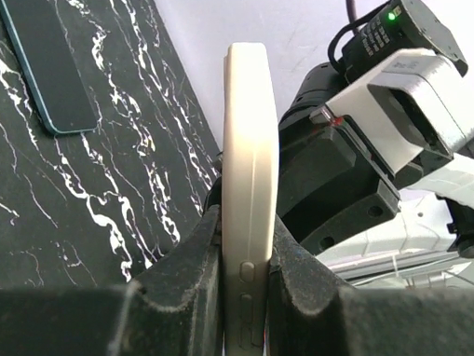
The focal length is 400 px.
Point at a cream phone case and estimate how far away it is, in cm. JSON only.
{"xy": [250, 148], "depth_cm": 8.7}
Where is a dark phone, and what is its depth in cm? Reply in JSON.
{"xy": [32, 20], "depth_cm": 38.8}
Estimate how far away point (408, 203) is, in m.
0.512
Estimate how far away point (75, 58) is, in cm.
44.4
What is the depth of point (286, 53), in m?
0.716
